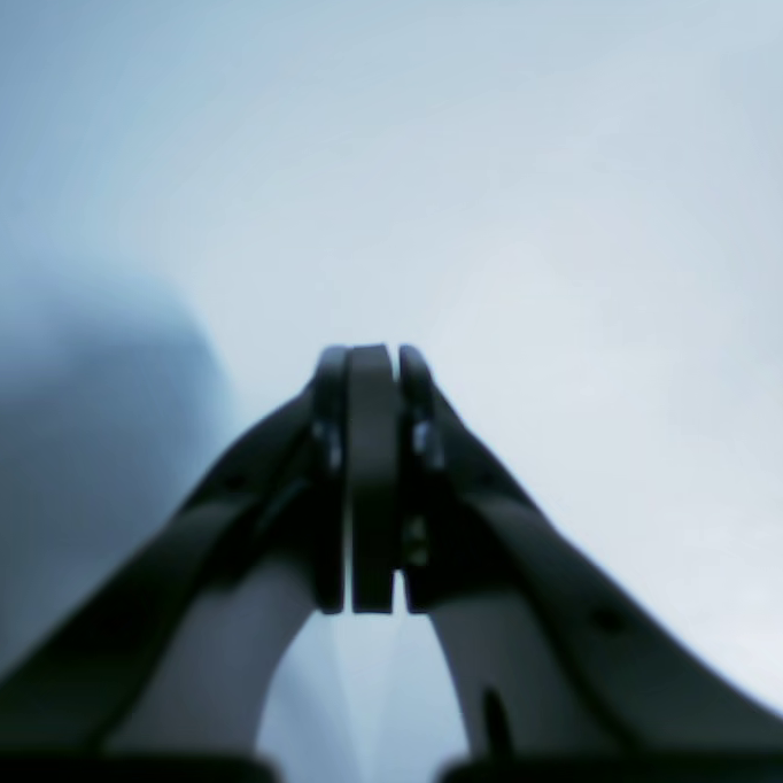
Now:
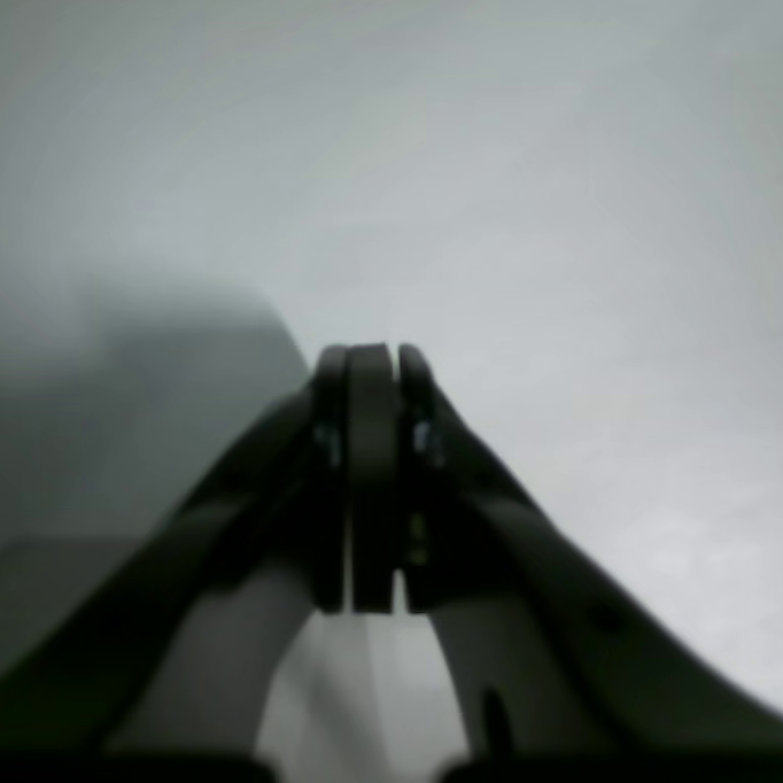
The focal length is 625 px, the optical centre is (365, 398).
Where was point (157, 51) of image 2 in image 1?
[303, 136]
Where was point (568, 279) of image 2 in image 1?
[626, 304]
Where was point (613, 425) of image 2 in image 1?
[666, 420]
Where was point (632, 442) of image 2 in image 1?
[681, 434]
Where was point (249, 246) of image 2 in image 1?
[371, 280]
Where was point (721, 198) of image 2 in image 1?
[752, 238]
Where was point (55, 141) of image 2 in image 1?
[226, 204]
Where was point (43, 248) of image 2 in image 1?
[215, 283]
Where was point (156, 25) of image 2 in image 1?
[303, 117]
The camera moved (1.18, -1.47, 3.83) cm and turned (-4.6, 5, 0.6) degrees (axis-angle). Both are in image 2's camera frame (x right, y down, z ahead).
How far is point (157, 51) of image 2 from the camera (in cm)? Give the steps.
Match in image 1: (303, 136)
Lens distortion: small
Corrected for the turn = (303, 136) rotated by (4.6, -5, -0.6) degrees = (241, 72)
Disparity in x = 241 - 157 = 84 px
Pixels from centre = 241 - 365 = -124 px
Depth = (focal length × move right - pixels from centre × move ahead) / disparity = (625 × 1.18 - (-124) × 3.83) / 84 = (737.5 - (-474.92)) / 84 = 1212.42 / 84 = 14.4 cm
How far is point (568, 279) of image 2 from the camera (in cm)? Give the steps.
Match in image 1: (626, 304)
Lens distortion: small
Corrected for the turn = (626, 304) rotated by (4.6, -5, -0.6) degrees = (566, 253)
Disparity in y = 253 - 279 = -26 px
Pixels from centre = 253 - 398 = -145 px
Depth = (focal length × move down - pixels from centre × move ahead) / disparity = (625 × (-1.47) - (-145) × 3.83) / (-26) = (-918.75 - (-555.35)) / (-26) = -363.4 / (-26) = 14.0 cm
